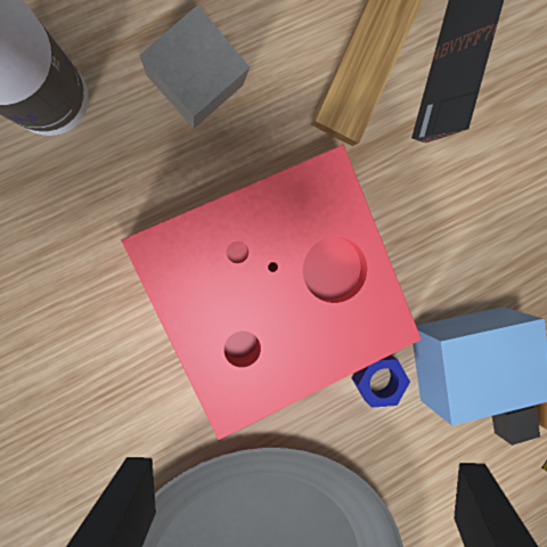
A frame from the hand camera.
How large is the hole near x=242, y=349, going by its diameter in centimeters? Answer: Approximately 2 cm
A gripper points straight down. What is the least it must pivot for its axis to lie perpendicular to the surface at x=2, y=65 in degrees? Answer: Approximately 71 deg
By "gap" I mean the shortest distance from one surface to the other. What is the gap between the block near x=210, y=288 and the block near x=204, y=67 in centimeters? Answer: Approximately 5 cm
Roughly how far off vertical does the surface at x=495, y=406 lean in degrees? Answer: Approximately 90 deg
